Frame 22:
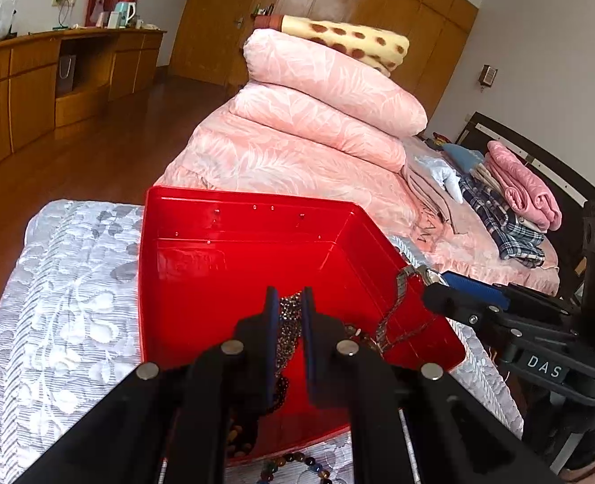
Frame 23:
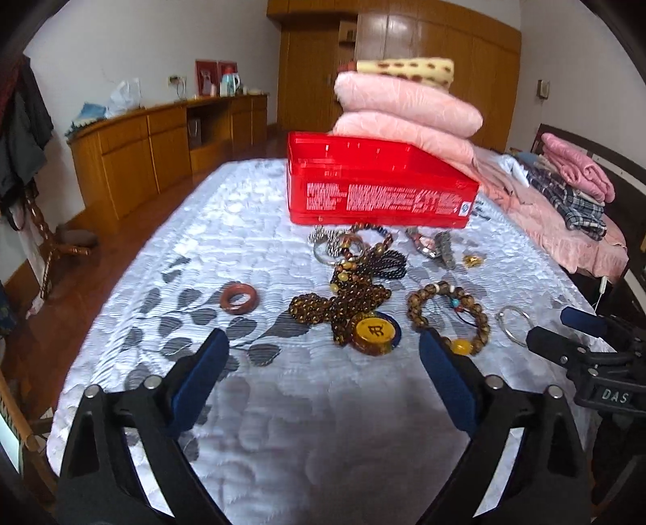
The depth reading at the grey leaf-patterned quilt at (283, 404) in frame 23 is 4.8 inches.
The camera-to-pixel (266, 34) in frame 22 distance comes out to 26.0 inches.
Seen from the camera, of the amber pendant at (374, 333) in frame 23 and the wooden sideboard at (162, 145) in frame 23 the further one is the wooden sideboard.
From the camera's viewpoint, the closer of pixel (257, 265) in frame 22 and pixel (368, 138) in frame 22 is pixel (257, 265) in frame 22.
